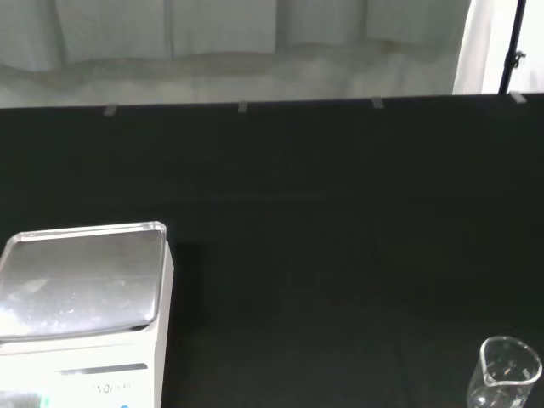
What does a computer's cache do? It keeps frequently used data close at hand so it can be accessed faster.
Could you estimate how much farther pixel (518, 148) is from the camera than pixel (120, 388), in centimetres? 40.4
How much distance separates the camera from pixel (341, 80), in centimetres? 111.4
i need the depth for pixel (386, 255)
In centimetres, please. 69.8
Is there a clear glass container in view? Yes, there is a clear glass container at the lower right.
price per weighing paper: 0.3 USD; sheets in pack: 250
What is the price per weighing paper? 0.3 USD
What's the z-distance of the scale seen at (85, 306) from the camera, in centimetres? 54.5
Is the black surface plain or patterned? plain black
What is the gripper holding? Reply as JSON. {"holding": null}
